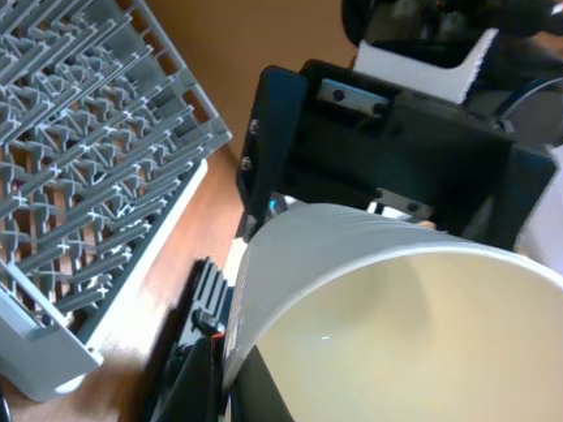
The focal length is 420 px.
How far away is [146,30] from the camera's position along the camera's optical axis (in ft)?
2.081

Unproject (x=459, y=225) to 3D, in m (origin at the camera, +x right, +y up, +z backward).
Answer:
(0.079, -0.007, -0.200)

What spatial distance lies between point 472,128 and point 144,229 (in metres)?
0.432

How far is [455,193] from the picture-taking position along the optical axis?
19.9cm

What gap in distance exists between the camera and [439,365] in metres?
0.137

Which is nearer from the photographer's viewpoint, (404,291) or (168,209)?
(404,291)

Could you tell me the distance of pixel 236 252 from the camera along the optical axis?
79.6 cm

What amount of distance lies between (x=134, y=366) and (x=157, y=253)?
0.474ft

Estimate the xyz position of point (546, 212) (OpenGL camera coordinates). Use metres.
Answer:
(0.184, -0.001, -0.319)

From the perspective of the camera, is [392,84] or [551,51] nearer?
[392,84]

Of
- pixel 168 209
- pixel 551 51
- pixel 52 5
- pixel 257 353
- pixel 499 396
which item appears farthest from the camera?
pixel 168 209

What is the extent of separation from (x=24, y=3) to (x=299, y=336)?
21.06 inches

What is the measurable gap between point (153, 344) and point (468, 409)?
0.460 metres

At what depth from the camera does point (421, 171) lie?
19.8cm

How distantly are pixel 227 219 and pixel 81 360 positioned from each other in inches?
19.69

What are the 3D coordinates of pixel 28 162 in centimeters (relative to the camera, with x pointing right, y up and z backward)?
(-28.6, 5.5, -44.5)

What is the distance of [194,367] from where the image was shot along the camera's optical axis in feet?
0.248

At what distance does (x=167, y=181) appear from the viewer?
0.614 m

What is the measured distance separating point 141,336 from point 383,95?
43.7cm

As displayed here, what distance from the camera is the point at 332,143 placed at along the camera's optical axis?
20.2 centimetres

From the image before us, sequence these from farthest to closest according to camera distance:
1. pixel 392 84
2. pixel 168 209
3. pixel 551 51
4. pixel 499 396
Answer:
pixel 168 209, pixel 551 51, pixel 392 84, pixel 499 396

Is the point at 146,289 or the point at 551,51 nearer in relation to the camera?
the point at 551,51

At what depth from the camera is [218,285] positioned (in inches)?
25.84
